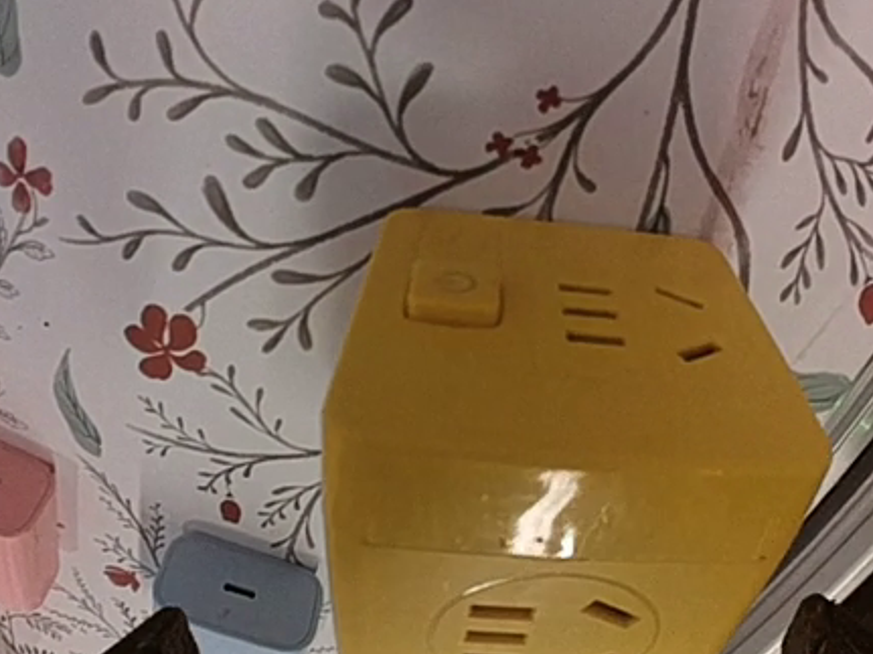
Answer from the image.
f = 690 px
Is 'go left' good advice for getting the gripper to the blue charger, judging by the camera view?

yes

Suppose a cable pulls the blue charger and the socket cube located at <572, 462> toward the lens at the same speed. Does the blue charger arrive first?

no

Scanning the photo from the right edge inward, does the socket cube located at <572, 462> show up later than the blue charger?

no

Would panning the wrist camera slightly right bring the socket cube located at <572, 462> nearer the image centre?

yes

